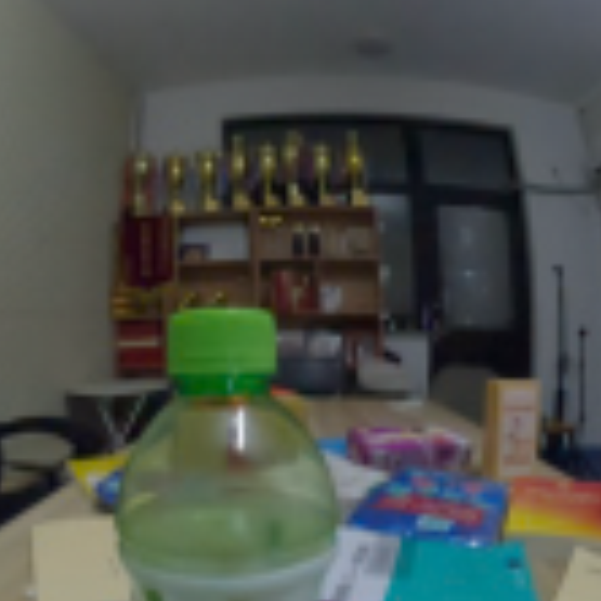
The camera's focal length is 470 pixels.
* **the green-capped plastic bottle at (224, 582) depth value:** 0.07 meters.
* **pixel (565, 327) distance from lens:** 3.32 meters.
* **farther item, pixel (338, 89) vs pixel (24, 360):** Pixel (338, 89).
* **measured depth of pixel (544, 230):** 3.39 meters.
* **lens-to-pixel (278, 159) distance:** 3.41 meters.
